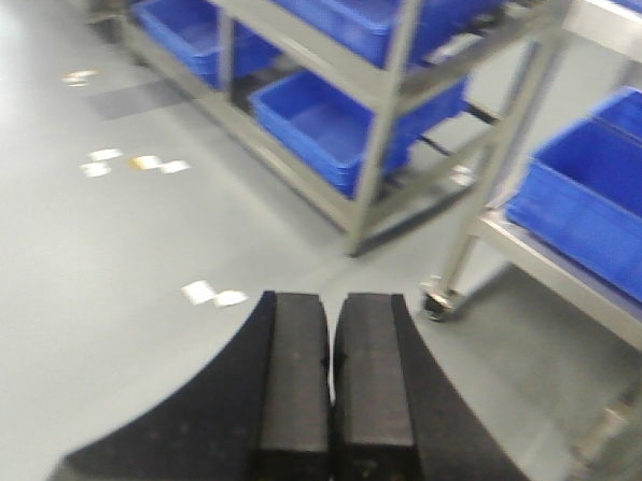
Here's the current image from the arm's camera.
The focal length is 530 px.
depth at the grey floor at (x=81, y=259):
5 feet.
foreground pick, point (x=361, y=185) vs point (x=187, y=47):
Point (x=361, y=185).
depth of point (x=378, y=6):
5 feet.
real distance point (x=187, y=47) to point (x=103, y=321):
3 feet.
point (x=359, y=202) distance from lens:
5 feet.
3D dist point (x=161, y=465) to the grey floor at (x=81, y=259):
5 feet.
